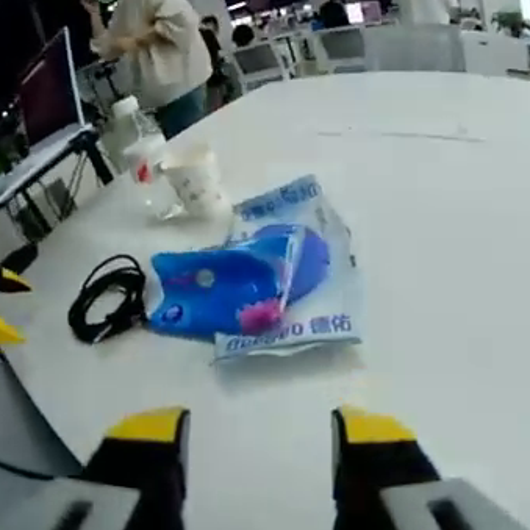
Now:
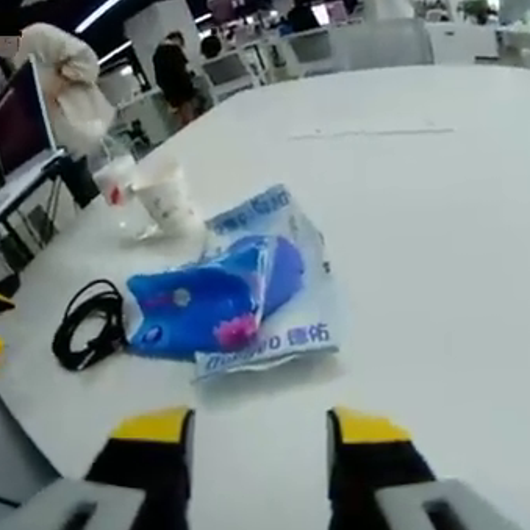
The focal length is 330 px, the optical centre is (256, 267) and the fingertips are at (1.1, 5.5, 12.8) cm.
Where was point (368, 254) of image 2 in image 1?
[393, 251]
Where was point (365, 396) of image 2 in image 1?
[381, 390]
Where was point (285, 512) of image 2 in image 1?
[293, 504]
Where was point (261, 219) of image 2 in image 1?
[289, 208]
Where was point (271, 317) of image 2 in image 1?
[295, 304]
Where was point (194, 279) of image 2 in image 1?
[220, 261]
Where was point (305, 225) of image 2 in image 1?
[333, 219]
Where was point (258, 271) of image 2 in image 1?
[286, 258]
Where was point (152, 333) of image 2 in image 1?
[172, 312]
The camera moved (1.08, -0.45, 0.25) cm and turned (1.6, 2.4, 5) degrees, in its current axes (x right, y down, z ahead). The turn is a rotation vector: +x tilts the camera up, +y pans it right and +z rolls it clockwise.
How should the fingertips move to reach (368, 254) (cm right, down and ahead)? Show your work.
Same point in image 1: (393, 251)
Lens distortion: small
Without the rotation = (393, 251) rotated by (-1.6, -2.4, -5) degrees = (375, 249)
Shift in x = 375 − 368 = 7 px, too small to triangulate
Depth by eye ≈ 27.8 cm
Right of the camera ≈ 9.8 cm
Down from the camera ≈ -1.2 cm
Offset = (right, down, depth) − fingertips = (9.8, -1.2, 27.8) − (1.1, 5.5, 12.8) = (8.7, -6.7, 15.0) cm
If I closed now, would that point be between the fingertips? no
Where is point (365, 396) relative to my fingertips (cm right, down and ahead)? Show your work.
Same point in image 1: (381, 390)
Lens distortion: too large to triangulate
Depth by eye ≈ 18.5 cm
Right of the camera ≈ 6.7 cm
Down from the camera ≈ 8.0 cm
Offset = (right, down, depth) − fingertips = (6.7, 8.0, 18.5) − (1.1, 5.5, 12.8) = (5.6, 2.5, 5.7) cm
If I closed now, would that point be between the fingertips? no
